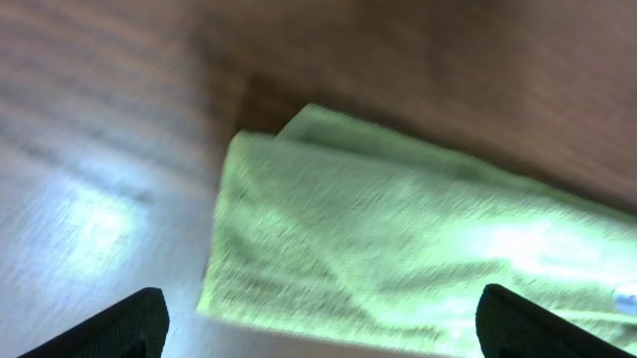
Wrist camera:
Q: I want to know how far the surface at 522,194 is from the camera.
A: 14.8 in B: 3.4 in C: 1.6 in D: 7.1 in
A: D
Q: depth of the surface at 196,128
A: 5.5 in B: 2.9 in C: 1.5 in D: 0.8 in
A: A
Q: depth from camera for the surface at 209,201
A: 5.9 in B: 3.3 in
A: A
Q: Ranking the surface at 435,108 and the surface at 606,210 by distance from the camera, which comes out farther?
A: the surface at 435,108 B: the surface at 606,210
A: B
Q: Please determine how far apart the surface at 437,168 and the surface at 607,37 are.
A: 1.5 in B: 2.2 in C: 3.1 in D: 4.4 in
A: D
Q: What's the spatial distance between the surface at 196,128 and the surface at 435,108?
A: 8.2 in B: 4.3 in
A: B
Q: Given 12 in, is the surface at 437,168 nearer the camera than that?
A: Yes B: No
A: A
